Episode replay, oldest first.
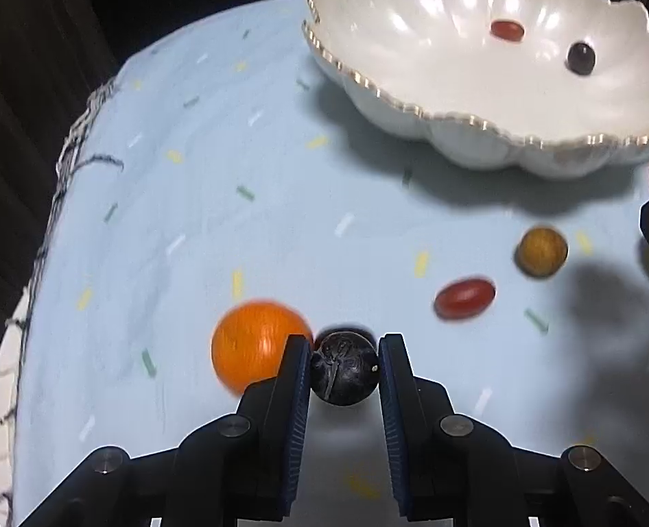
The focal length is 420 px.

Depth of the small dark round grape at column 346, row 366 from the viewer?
It's roughly 4.5 in from the lens.
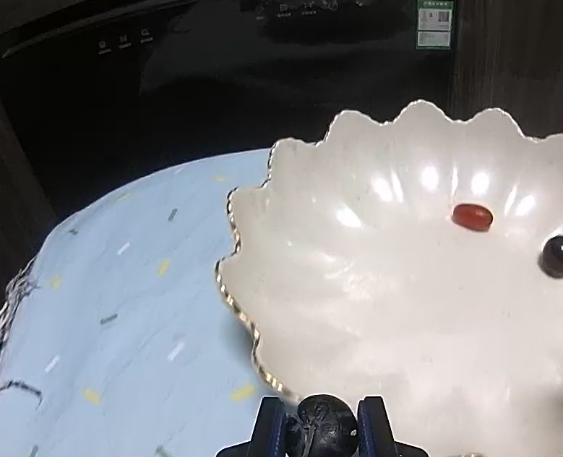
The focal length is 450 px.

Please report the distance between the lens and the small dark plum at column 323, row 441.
It's roughly 4.2 in from the lens.
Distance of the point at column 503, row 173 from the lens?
Roughly 12.5 in.
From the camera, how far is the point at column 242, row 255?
The depth is 9.7 in.
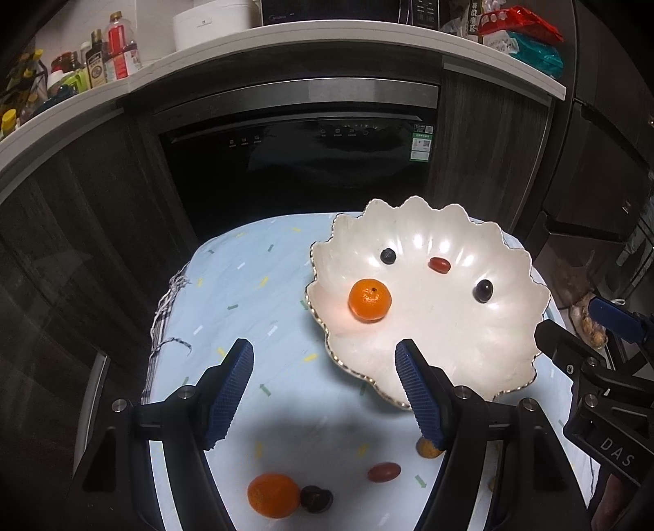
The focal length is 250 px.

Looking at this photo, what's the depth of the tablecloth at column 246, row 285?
I'd say 12.7 in.
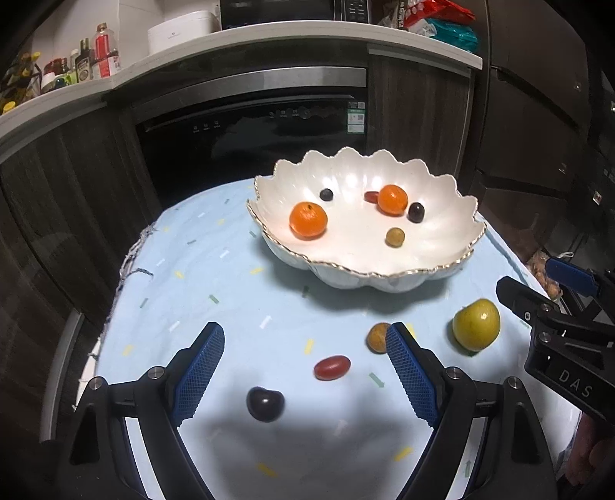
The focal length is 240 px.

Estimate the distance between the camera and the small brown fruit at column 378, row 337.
7.0 in or so.
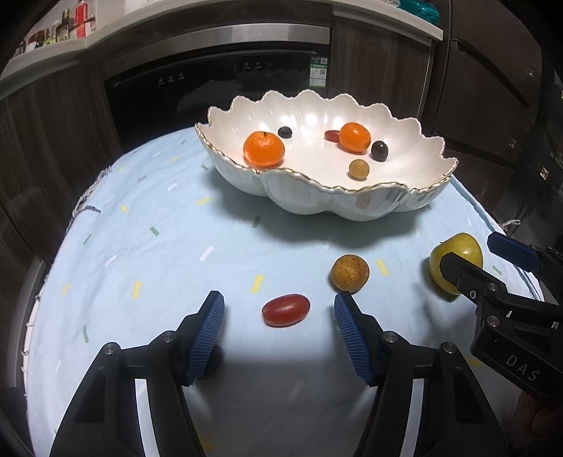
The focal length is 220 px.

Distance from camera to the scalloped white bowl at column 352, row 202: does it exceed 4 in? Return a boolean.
True
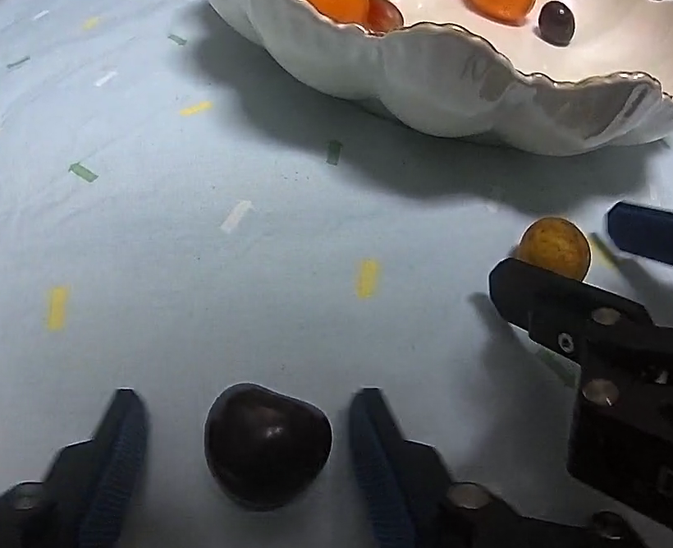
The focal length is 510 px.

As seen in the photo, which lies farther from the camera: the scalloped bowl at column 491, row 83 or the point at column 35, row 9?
That's the point at column 35, row 9.
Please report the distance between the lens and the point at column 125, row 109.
It's 7.8 in away.
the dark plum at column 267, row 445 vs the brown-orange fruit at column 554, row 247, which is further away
The brown-orange fruit is further.
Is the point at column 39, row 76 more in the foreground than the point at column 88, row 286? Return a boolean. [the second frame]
False
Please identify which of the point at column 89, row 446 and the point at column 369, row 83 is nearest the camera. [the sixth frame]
the point at column 89, row 446
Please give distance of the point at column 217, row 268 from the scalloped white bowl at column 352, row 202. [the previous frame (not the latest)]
My estimate is 4.1 in.
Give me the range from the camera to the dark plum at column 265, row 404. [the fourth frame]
Close to 5.7 in.
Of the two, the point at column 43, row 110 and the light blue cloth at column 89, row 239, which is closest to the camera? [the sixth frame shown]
I'd say the light blue cloth at column 89, row 239.
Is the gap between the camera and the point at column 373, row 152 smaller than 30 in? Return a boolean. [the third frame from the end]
True
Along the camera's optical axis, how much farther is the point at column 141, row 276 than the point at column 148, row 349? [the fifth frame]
3.2 in behind.
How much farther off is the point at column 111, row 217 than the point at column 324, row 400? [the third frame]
Around 4.6 in, I think.
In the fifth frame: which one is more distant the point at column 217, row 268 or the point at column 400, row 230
The point at column 400, row 230 lies farther out.
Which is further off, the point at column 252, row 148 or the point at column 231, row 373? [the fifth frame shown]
Probably the point at column 252, row 148.
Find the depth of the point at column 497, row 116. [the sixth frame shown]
Somewhere near 6.2 in.
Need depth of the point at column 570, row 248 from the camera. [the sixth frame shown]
Approximately 5.8 in.
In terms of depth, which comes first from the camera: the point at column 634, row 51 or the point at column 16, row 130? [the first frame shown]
I'd say the point at column 634, row 51.
